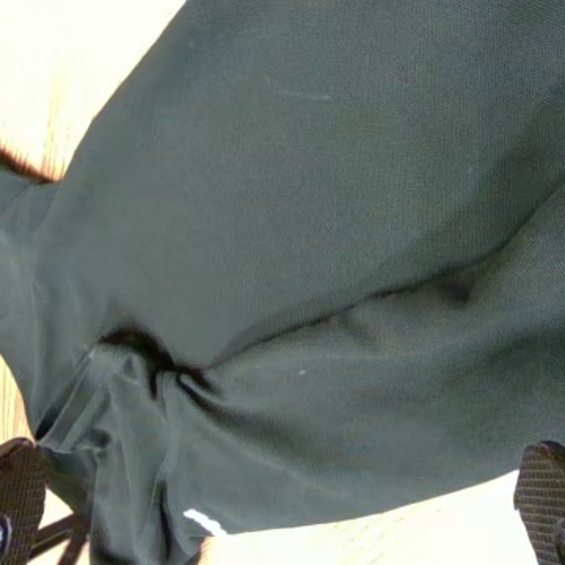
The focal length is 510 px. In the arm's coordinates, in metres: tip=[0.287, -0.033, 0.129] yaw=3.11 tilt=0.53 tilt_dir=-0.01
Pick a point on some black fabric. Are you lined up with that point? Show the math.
Black fabric: pixel (405, 229)
Where the gripper would land: (457, 240)
Offset right in the picture ≈ -0.021 m
Offset up in the picture ≈ 0.000 m
Picture right, in the arm's axes = (cos(yaw), sin(yaw)) = (cos(3.11), sin(3.11)) = (-1.000, 0.032)
Picture up, in the arm's axes = (-sin(yaw), cos(yaw)) = (-0.032, -1.000)
Move = offset right * picture right + offset up * picture up = -0.021 * (-1.000, 0.032) + 0.000 * (-0.032, -1.000) = (0.021, -0.001) m
New position = tip + move = (0.287, -0.033) + (0.021, -0.001) = (0.308, -0.034) m
Length of the move = sqrt(0.021^2 + (-0.001)^2) = 0.021 m
Lined up (within 0.02 m)? 0.021 >= 0.02, so no
